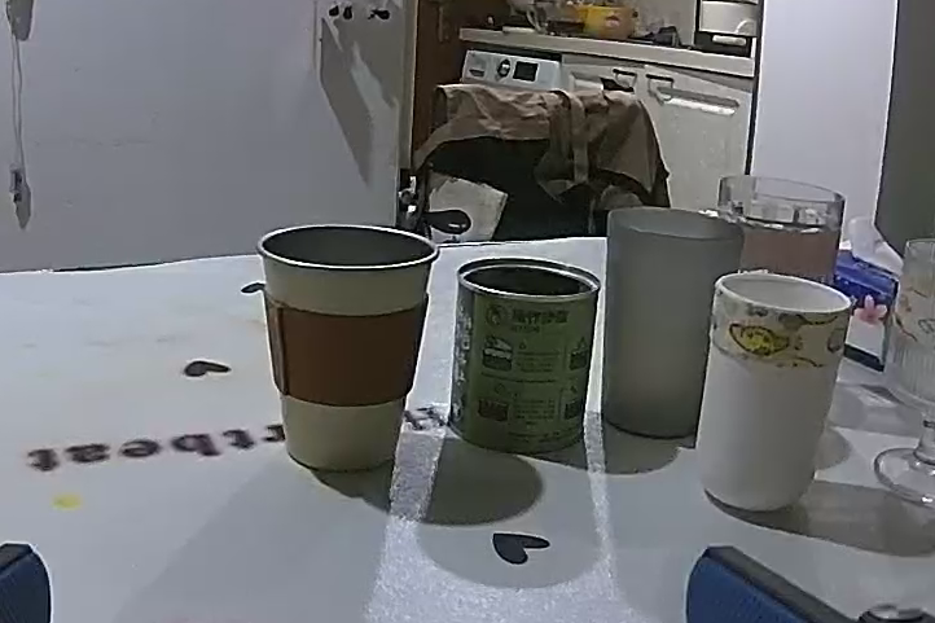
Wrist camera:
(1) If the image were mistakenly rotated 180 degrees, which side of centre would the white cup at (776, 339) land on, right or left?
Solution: left
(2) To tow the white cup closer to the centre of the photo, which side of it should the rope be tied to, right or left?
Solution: left
